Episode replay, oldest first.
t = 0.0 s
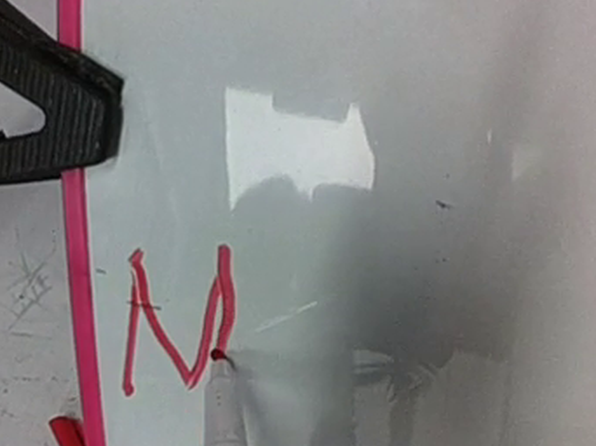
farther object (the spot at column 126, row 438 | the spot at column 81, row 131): spot at column 126, row 438
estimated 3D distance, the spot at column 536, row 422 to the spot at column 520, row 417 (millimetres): 4
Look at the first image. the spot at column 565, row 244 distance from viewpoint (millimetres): 115
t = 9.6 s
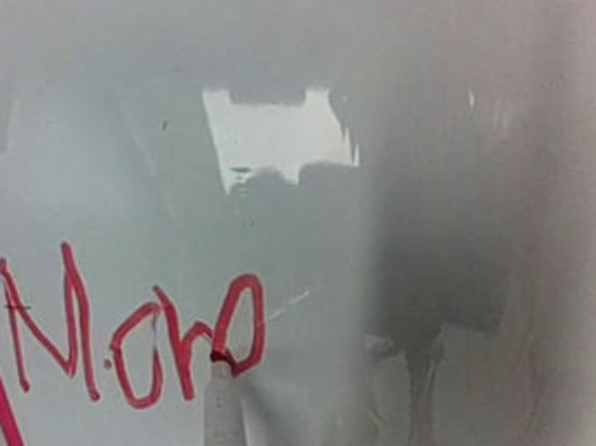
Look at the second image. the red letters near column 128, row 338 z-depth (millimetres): 138
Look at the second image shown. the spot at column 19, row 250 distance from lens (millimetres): 136
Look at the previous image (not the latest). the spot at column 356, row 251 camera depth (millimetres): 122
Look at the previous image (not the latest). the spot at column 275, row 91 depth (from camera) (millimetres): 116
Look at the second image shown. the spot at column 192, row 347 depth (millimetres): 136
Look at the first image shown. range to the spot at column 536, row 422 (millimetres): 126
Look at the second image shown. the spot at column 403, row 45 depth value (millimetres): 112
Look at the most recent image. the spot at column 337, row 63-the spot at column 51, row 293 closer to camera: spot at column 337, row 63
